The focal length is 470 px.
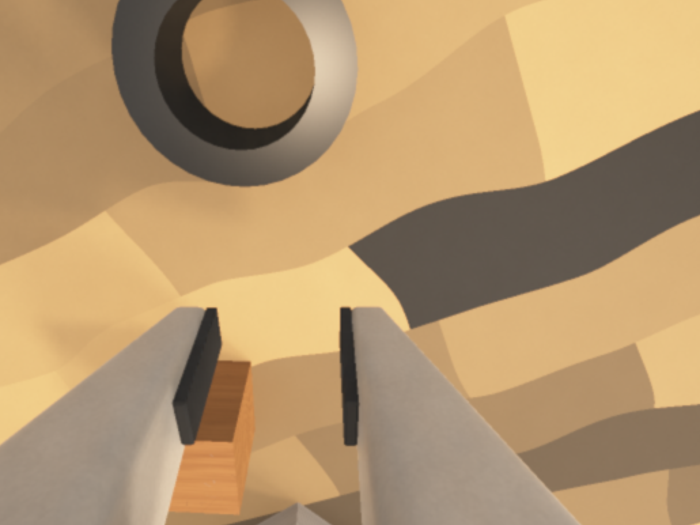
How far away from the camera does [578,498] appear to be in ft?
0.622

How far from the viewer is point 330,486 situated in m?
0.184

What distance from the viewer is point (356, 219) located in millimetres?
128

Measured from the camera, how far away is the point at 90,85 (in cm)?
10.7

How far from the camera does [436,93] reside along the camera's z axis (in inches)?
4.39

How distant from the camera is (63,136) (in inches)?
4.44

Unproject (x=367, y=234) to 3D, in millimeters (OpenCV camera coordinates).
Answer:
(5, -8, 130)

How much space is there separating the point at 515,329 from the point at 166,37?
0.406 feet

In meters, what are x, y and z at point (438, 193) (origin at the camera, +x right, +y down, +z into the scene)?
(0.023, -0.018, 0.125)

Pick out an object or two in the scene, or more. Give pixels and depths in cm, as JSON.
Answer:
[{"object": "block", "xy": [219, 446], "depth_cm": 12.6}]

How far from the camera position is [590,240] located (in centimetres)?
13.3

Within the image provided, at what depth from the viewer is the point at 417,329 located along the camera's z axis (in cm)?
14.7
